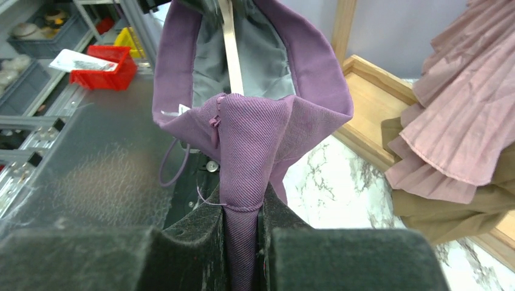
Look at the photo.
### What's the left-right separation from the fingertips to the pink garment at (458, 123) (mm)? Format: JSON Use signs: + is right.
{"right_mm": 237}

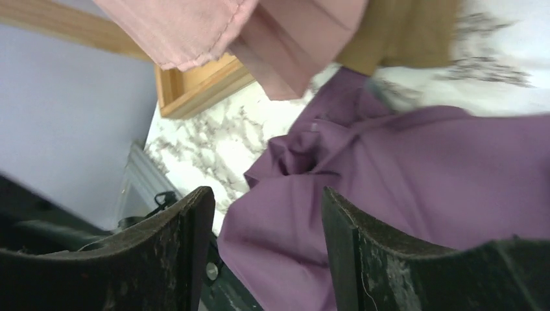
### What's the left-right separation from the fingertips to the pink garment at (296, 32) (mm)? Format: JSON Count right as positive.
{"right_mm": 18}

